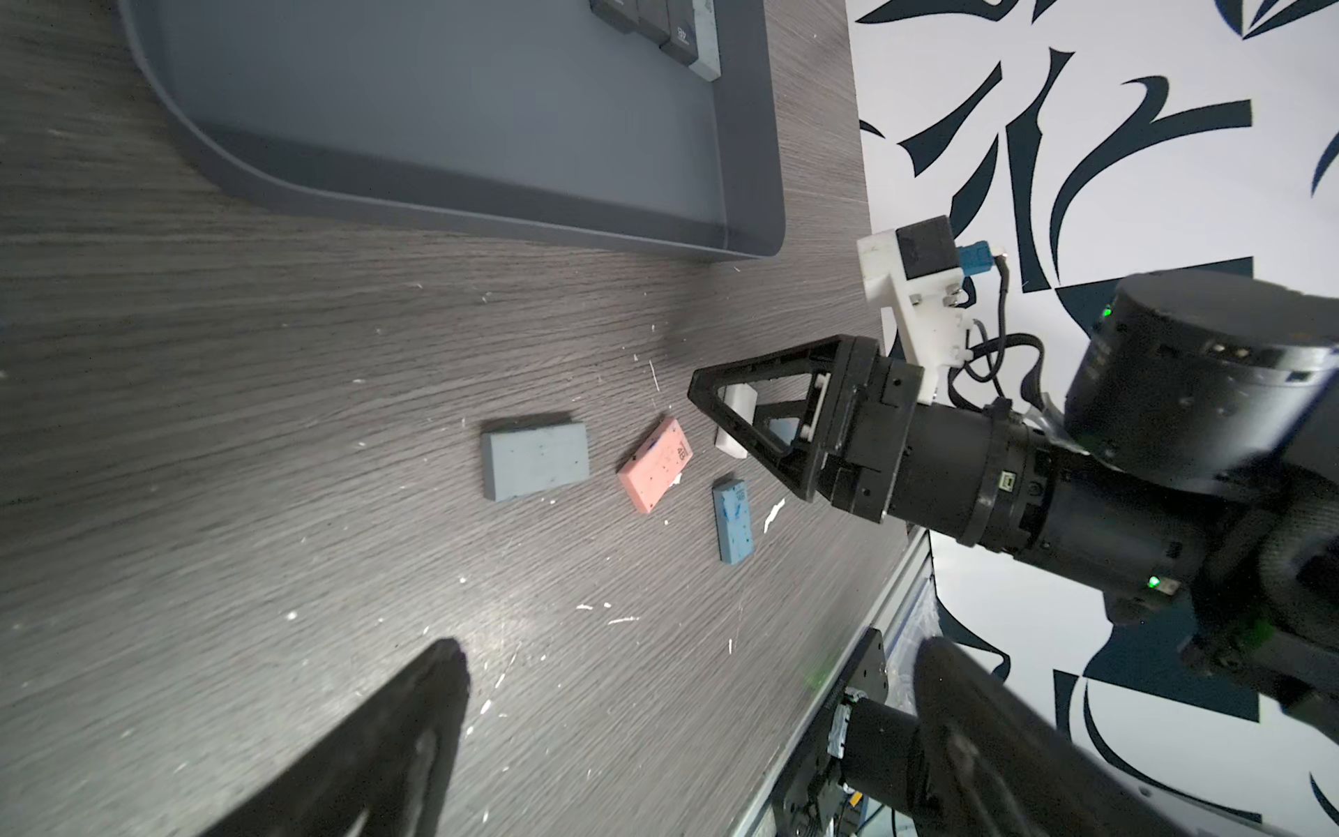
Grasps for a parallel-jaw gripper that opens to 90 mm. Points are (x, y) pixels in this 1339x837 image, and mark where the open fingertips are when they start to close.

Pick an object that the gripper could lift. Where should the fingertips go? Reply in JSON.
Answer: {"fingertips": [[529, 400], [538, 516]]}

